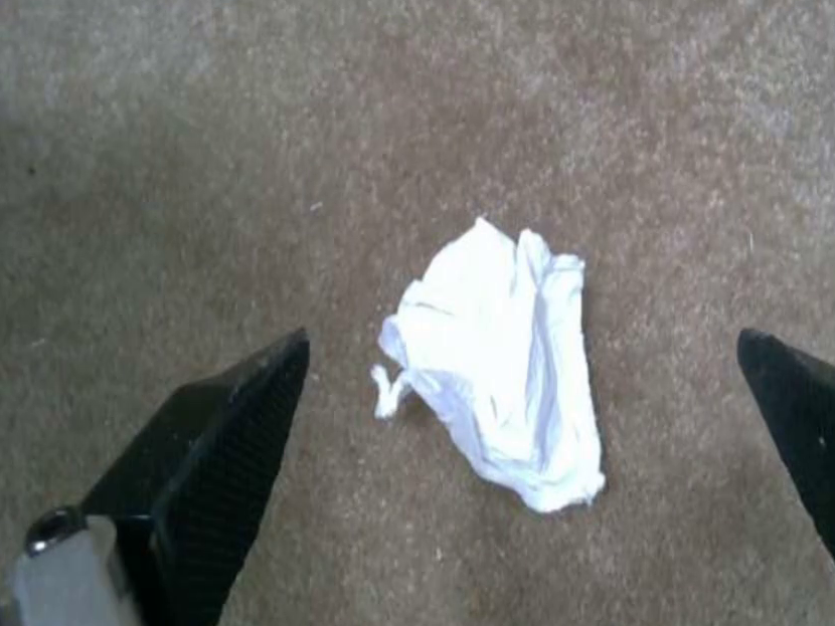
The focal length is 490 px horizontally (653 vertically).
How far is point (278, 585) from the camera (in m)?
0.197
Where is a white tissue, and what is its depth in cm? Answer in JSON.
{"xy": [484, 335], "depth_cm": 20.4}
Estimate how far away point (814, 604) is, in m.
0.193
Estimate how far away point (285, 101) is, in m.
0.248
